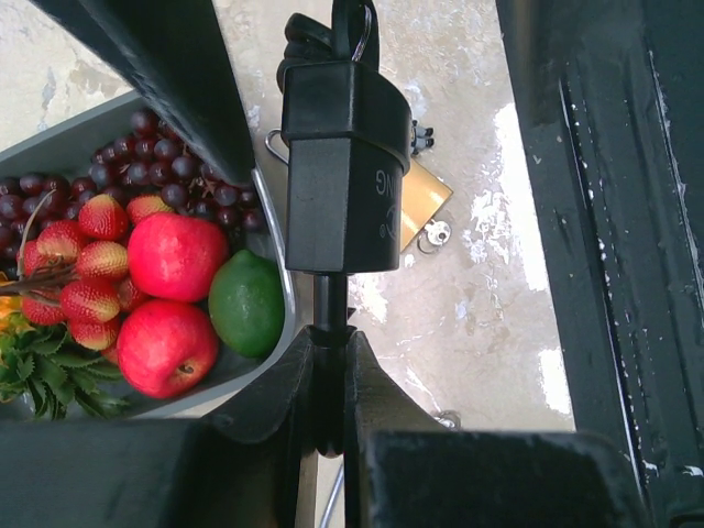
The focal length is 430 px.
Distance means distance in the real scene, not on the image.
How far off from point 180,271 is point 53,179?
0.17 metres

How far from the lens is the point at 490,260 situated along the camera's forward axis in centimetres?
35.2

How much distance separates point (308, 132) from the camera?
0.10 m

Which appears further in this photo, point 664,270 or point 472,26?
point 472,26

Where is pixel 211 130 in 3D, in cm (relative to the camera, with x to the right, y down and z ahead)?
(-3.5, -3.3, 10.2)

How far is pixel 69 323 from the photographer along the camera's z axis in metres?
0.35

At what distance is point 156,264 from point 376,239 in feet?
0.88

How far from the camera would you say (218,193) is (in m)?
0.35

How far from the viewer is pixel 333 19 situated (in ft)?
0.36

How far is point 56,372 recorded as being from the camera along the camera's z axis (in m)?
0.35

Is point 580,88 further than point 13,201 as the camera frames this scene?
No

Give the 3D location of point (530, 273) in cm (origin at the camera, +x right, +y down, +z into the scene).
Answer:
(13.9, 0.5, 34.6)

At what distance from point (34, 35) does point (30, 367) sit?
0.34 metres

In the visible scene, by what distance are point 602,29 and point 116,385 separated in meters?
0.50

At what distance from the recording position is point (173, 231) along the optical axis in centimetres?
32.3

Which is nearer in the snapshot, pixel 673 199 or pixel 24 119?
pixel 673 199

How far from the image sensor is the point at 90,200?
13.70 inches
